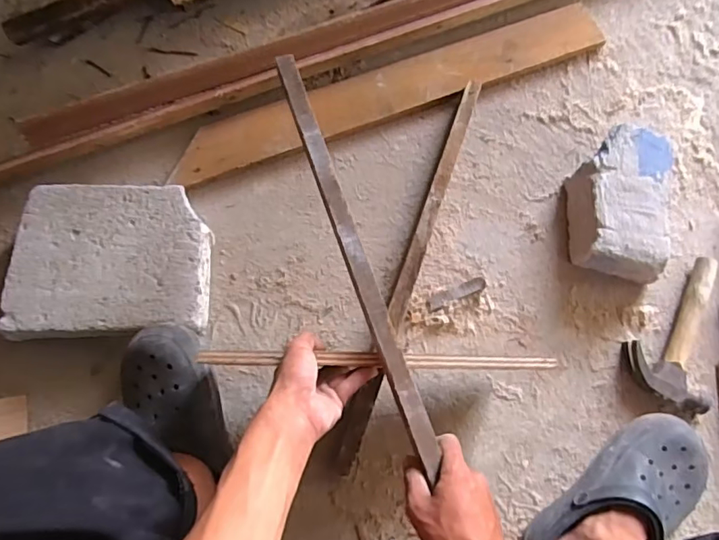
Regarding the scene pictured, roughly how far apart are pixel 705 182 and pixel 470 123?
37.5cm

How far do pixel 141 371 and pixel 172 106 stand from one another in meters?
0.397

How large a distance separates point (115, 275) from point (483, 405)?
52.6cm

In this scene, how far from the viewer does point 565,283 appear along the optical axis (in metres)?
0.767

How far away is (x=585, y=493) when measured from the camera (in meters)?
0.636

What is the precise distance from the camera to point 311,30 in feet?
2.616

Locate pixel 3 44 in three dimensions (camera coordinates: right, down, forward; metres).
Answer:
(-0.583, -0.368, 0.848)

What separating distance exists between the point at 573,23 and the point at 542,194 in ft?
1.025

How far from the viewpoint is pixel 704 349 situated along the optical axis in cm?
74.1

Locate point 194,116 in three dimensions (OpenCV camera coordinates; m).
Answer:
(-0.253, -0.235, 0.794)

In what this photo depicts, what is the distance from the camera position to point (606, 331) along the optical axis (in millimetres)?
753

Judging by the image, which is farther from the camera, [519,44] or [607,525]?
[519,44]

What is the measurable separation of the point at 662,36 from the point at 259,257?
0.759 meters

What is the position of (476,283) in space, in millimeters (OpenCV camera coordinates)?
(168, 20, 743)

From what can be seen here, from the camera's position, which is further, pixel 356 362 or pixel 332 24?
pixel 332 24

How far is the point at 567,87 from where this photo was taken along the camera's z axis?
840 mm

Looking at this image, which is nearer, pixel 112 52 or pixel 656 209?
pixel 656 209

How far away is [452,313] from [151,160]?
1.685ft

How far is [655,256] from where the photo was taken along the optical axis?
2.300 ft

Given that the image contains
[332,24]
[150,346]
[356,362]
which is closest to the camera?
[356,362]

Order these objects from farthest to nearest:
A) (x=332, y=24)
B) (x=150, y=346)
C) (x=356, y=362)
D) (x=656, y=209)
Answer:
(x=332, y=24) > (x=656, y=209) > (x=150, y=346) > (x=356, y=362)

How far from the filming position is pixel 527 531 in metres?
0.661

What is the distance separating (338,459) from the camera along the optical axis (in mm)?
671
